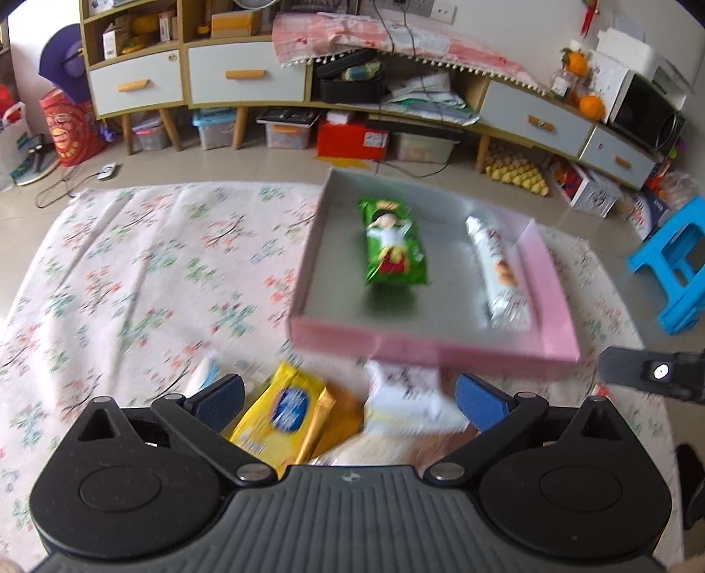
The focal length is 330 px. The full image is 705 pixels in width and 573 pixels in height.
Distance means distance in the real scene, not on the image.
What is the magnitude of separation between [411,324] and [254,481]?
0.23 meters

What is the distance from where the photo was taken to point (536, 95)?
769 millimetres

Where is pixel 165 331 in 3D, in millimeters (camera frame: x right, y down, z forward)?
(-151, 26, 240)

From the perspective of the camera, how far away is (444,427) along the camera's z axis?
181mm

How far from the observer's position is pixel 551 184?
3.819 feet

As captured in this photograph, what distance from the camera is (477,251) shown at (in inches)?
13.00

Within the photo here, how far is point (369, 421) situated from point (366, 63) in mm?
904

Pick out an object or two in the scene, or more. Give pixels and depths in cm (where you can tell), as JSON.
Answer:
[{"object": "green snack pack", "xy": [392, 243], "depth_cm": 26.9}, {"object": "pink-walled box", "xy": [432, 351], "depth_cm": 22.8}, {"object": "white cookie pack", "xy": [500, 273], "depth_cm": 29.6}, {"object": "blue stool", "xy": [674, 265]}, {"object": "floral cloth", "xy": [132, 273], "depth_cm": 26.6}, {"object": "yellow pack", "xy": [282, 410], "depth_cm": 20.1}]

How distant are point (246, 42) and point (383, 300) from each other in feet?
2.81

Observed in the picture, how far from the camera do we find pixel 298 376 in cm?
22.0

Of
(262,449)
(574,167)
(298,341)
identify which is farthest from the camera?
(574,167)

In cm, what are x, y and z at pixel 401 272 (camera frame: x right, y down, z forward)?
(4.2, -2.2, 26.6)

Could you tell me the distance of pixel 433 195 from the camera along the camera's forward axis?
0.34m

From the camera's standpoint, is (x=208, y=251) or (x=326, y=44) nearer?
(x=208, y=251)

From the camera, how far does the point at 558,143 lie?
0.90 metres

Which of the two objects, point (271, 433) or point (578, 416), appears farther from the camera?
point (271, 433)

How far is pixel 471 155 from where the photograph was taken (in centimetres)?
111.1

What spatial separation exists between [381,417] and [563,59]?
131.6 cm
